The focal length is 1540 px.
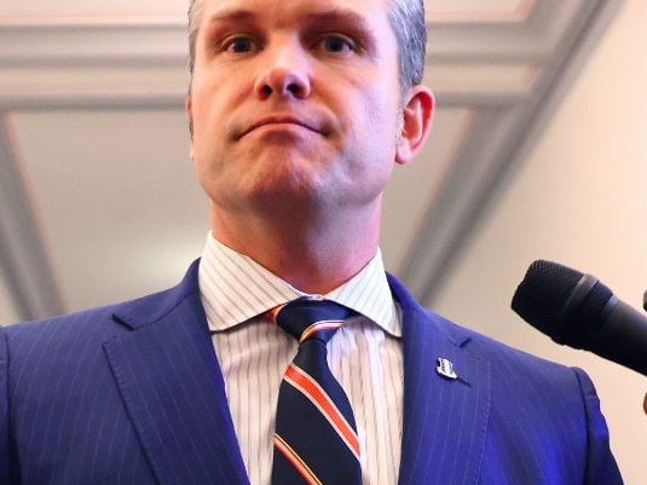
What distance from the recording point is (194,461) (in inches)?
57.6

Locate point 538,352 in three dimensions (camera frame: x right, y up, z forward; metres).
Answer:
(1.19, -0.61, 8.51)

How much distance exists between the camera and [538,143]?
27.6 ft

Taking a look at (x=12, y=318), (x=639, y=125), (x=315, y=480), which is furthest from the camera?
(x=12, y=318)

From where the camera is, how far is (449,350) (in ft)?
5.46

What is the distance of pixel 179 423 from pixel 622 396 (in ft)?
18.1

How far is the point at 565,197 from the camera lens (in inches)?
307

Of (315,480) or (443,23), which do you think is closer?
(315,480)

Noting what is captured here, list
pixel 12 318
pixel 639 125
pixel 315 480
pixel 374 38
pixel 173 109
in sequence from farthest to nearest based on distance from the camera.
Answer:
pixel 12 318, pixel 173 109, pixel 639 125, pixel 374 38, pixel 315 480

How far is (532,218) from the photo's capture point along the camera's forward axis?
853 centimetres

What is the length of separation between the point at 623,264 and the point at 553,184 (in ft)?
4.27

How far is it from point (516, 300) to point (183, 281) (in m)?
0.45

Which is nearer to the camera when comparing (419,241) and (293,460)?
(293,460)

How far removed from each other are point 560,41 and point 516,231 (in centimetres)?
182

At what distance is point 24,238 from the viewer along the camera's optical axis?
33.9 feet

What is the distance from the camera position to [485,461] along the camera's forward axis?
1.54 m

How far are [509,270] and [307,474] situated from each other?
772cm

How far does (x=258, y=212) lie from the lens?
1.65 meters

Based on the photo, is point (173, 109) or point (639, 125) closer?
point (639, 125)

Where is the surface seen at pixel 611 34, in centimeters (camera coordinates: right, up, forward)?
(128, 93, 689)

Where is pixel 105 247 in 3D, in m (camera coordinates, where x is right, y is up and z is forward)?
(-1.50, -0.03, 10.59)

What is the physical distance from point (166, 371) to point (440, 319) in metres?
0.37

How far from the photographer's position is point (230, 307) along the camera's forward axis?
5.41 ft
